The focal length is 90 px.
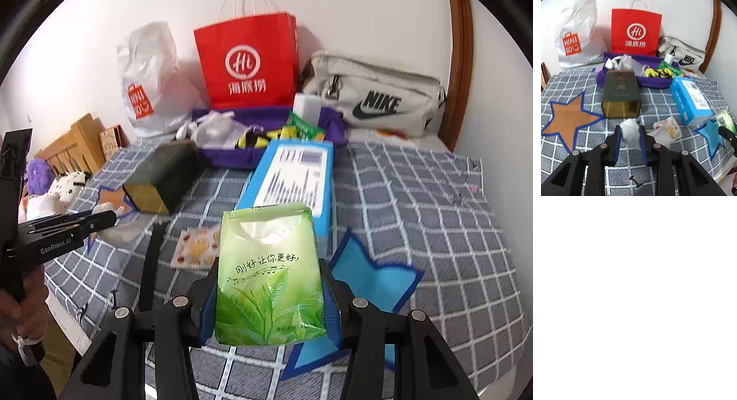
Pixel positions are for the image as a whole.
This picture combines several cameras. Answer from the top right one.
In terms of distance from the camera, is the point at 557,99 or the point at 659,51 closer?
the point at 557,99

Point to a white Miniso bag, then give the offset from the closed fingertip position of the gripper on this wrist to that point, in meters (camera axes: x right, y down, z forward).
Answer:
(576, 42), offset (-0.218, -0.268, 0.124)

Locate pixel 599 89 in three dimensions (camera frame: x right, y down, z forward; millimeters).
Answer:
(-119, -28, 263)

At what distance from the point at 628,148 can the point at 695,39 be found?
2.563 feet

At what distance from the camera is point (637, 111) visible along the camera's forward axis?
0.203 meters

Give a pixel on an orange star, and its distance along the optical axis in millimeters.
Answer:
[569, 118], 179 millimeters

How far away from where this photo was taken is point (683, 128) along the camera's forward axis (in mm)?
217

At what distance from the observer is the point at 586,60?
338mm

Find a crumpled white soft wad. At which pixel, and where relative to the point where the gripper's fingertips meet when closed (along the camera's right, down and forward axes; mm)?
(630, 131), offset (3, -4, -21)

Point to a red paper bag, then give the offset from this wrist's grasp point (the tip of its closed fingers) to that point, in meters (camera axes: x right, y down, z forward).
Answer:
(635,31), offset (0.007, -0.348, 0.218)

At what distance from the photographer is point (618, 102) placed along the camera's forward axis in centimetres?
17.2

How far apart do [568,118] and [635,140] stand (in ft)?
0.617

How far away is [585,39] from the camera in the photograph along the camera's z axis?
25.9cm

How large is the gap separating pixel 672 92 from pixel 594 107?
247mm

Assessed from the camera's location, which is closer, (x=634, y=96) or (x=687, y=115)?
(x=634, y=96)

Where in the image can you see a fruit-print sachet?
(669, 128)

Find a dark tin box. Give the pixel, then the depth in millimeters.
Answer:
[621, 96], 177 millimeters

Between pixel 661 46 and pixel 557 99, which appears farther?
pixel 661 46

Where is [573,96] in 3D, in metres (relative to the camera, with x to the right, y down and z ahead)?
(-0.196, -0.008, 0.231)

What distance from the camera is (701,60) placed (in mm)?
472

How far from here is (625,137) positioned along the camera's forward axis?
0.105m

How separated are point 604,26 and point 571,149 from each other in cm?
56.7

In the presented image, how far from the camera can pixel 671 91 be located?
0.308 m
